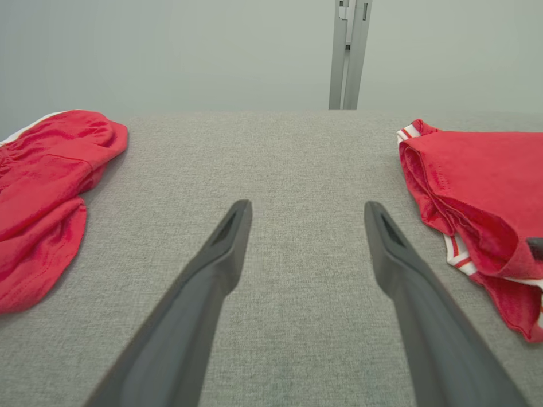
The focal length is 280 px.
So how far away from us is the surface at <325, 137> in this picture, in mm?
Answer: Depth: 353mm.
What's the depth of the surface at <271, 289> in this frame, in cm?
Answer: Depth: 19.7cm.
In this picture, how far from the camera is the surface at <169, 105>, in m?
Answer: I'd say 0.771m.
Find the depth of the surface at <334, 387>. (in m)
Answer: It's roughly 0.156m from the lens.
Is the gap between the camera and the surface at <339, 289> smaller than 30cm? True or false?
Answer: true
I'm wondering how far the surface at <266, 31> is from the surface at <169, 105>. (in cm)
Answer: Around 31.9cm, point to point.
